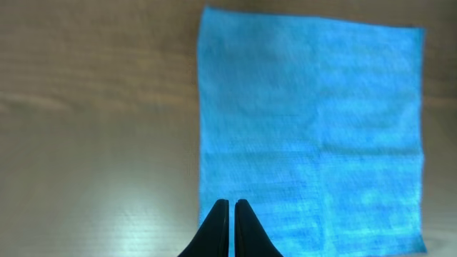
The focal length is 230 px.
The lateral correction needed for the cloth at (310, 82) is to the right.
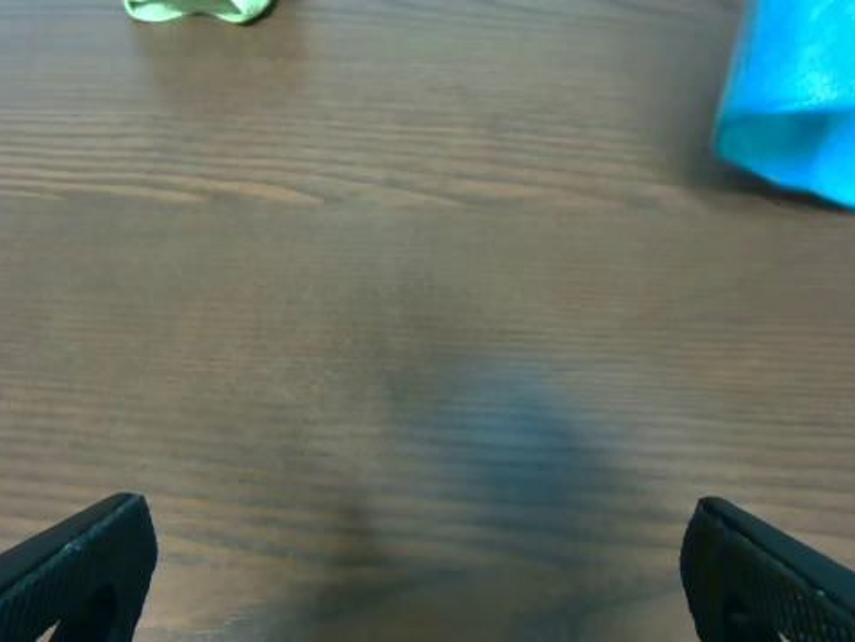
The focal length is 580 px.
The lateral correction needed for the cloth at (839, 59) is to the right.
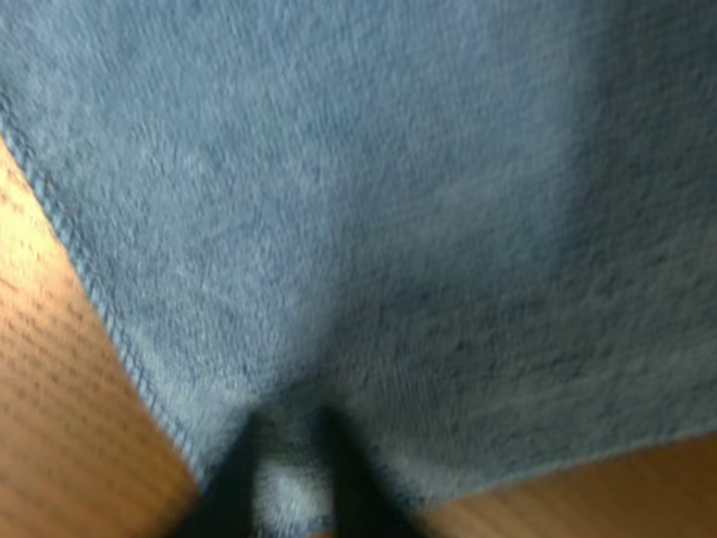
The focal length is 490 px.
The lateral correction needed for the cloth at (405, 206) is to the right.
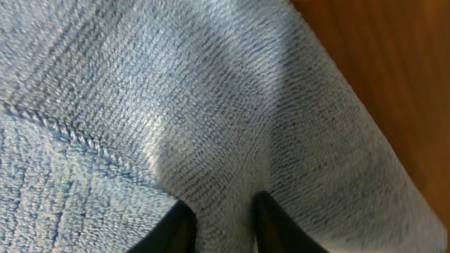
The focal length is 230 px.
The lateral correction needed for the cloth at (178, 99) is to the left.
